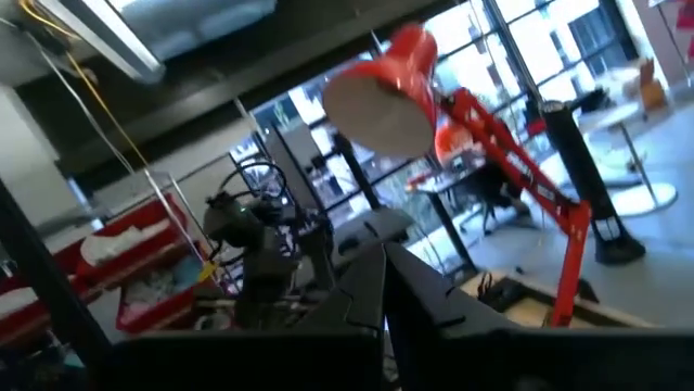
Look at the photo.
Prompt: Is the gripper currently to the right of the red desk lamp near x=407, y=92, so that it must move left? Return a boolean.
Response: false

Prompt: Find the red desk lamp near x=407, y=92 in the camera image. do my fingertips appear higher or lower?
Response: lower

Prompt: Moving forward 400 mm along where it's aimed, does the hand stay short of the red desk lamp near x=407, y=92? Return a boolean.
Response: false

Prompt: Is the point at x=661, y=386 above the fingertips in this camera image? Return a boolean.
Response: false

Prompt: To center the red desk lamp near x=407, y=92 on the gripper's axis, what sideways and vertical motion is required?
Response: right by 39 mm / up by 31 mm

